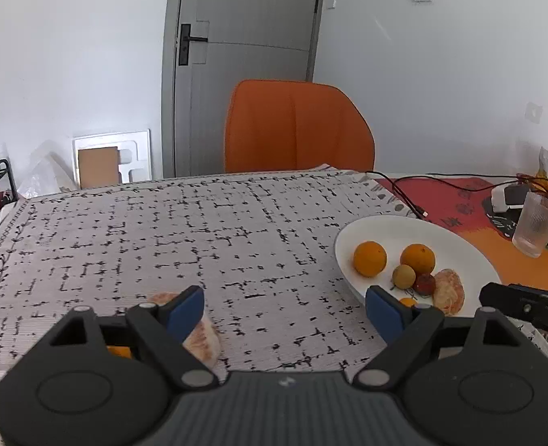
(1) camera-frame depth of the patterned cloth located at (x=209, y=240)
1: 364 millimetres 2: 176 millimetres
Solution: 1
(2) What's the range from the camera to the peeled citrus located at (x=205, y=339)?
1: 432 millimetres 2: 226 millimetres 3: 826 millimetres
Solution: 2
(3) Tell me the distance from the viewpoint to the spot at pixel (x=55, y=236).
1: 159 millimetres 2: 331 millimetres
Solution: 2
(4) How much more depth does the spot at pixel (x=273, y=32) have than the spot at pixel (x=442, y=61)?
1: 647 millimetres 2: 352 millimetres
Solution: 1
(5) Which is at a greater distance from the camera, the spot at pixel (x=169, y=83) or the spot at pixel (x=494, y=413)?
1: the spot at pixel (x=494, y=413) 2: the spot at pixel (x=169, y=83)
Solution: 2
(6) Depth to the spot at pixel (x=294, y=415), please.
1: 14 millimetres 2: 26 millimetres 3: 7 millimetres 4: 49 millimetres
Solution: 4
